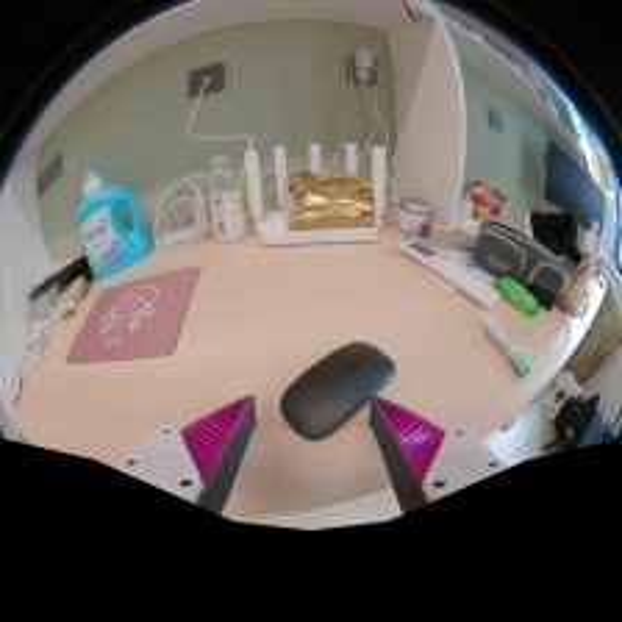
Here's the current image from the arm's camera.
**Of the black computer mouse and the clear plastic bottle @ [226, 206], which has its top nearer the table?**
The black computer mouse

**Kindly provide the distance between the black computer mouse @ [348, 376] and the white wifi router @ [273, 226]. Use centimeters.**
33.6 centimeters

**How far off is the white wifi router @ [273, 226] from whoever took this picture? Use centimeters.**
43.9 centimeters

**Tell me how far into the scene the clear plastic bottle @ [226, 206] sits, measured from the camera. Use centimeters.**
41.1 centimeters

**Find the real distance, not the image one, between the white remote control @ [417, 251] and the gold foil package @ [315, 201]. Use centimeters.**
19.7 centimeters

